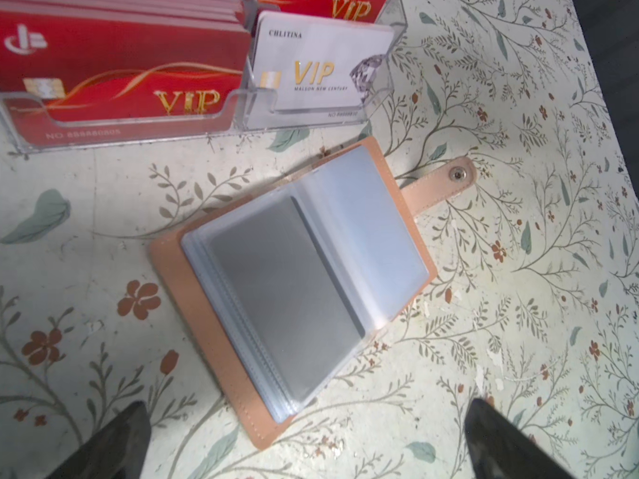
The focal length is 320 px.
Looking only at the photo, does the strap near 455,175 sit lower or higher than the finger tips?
Higher.
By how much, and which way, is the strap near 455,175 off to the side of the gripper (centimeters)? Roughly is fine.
11 centimeters right.
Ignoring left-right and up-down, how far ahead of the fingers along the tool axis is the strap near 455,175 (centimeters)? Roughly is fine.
15 centimeters.
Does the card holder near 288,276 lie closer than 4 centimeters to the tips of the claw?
No.
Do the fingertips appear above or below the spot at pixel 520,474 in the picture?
Above.
